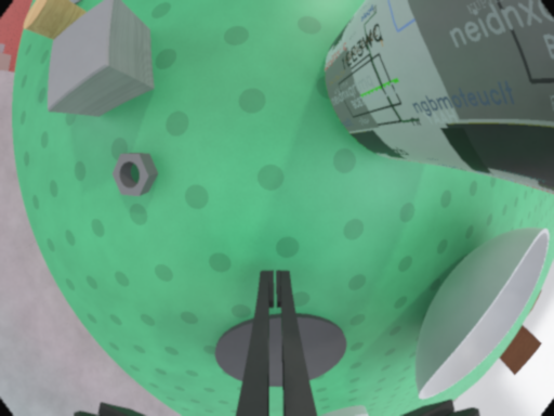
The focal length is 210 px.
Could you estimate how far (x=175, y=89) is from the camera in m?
0.08

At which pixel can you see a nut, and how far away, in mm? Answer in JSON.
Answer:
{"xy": [127, 177], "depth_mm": 83}

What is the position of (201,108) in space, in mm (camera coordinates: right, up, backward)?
(-34, 45, -83)

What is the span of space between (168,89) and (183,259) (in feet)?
0.28

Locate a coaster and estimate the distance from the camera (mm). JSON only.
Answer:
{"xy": [315, 339], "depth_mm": 121}

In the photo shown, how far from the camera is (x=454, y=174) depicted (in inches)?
3.97

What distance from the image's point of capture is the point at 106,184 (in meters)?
0.09

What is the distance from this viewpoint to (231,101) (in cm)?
8.3

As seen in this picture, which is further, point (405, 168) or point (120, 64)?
point (405, 168)

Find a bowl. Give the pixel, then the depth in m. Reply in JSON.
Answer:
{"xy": [473, 304], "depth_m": 0.067}

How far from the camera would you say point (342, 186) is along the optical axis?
0.10m

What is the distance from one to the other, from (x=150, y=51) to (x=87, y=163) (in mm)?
70

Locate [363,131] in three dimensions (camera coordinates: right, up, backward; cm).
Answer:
(3.4, 3.0, -7.3)

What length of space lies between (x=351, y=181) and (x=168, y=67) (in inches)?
4.18

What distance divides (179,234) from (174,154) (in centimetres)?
4.0

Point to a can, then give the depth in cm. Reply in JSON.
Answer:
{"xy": [437, 92], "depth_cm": 2.8}

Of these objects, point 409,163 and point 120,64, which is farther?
point 409,163

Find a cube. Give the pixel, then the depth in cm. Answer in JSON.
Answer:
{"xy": [109, 67], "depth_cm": 4.3}

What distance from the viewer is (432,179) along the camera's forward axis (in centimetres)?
10.0

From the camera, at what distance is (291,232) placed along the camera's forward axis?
0.10m

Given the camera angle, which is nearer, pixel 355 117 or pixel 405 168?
pixel 355 117

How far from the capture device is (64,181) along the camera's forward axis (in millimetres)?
82
